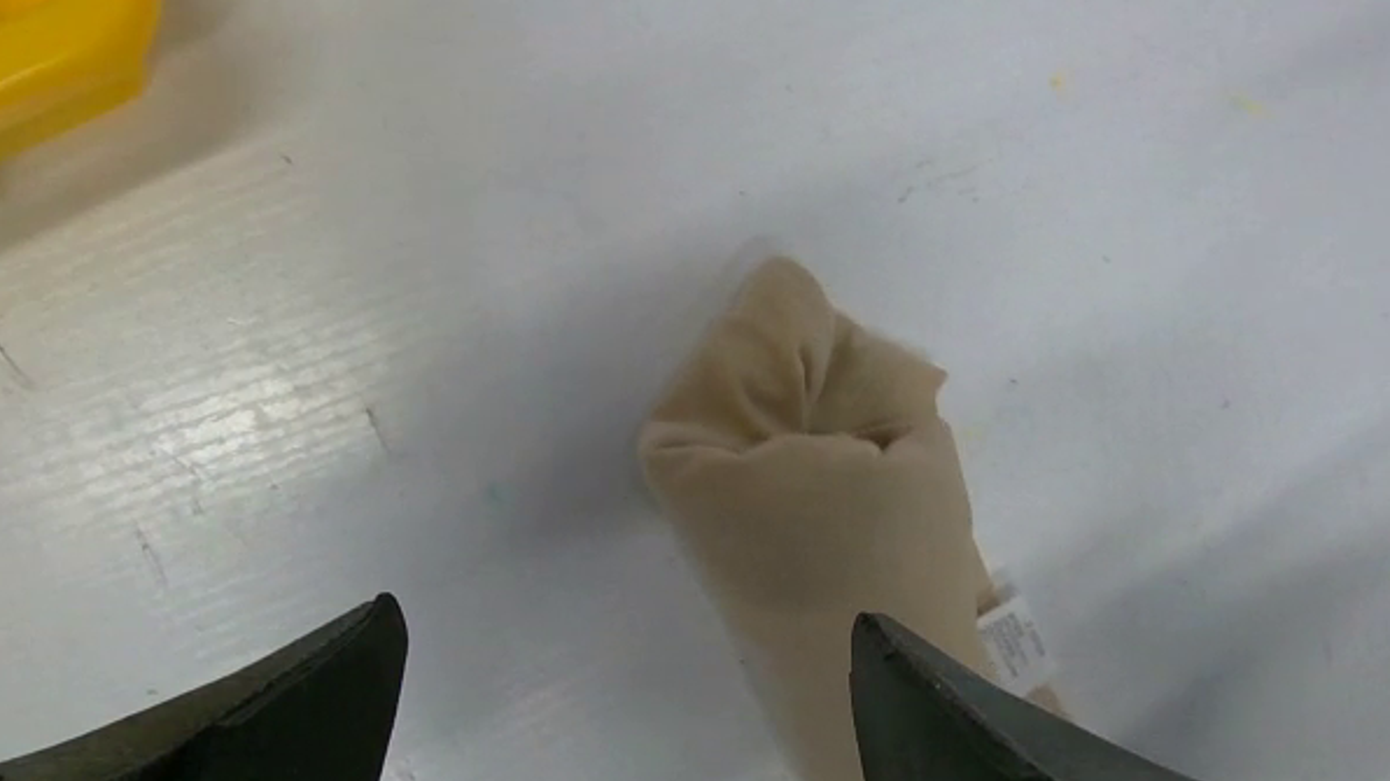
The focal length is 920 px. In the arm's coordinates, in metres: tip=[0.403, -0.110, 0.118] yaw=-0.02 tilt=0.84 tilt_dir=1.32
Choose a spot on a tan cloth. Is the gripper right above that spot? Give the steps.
Tan cloth: pixel (796, 451)
Where the gripper would land: (549, 558)
Error right in the image: about 0.060 m
Error up in the image: about 0.030 m
Image right, in the arm's axes = (cos(yaw), sin(yaw)) = (cos(-0.02), sin(-0.02)) = (1.000, -0.020)
Image up, in the arm's axes = (-sin(yaw), cos(yaw)) = (0.020, 1.000)
Move = error right * image right + error up * image up = 0.060 * (1.000, -0.020) + 0.030 * (0.020, 1.000) = (0.061, 0.029) m
Target = tip + move = (0.403, -0.110) + (0.061, 0.029) = (0.464, -0.081) m
Length of the move = sqrt(0.061^2 + 0.029^2) = 0.068 m
Lined up (within 0.02 m)? 0.068 >= 0.02, so no
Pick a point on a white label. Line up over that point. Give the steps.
White label: pixel (1025, 665)
Where the gripper would land: (549, 558)
Error right in the image: about 0.154 m
Error up in the image: about -0.038 m
Image right, in the arm's axes = (cos(yaw), sin(yaw)) = (cos(-0.02), sin(-0.02)) = (1.000, -0.020)
Image up, in the arm's axes = (-sin(yaw), cos(yaw)) = (0.020, 1.000)
Move = error right * image right + error up * image up = 0.154 * (1.000, -0.020) + (-0.038) * (0.020, 1.000) = (0.153, -0.041) m
Target = tip + move = (0.403, -0.110) + (0.153, -0.041) = (0.556, -0.151) m
Length of the move = sqrt(0.153^2 + (-0.041)^2) = 0.158 m
Lined up already (within 0.02 m)? 0.158 >= 0.02, so no
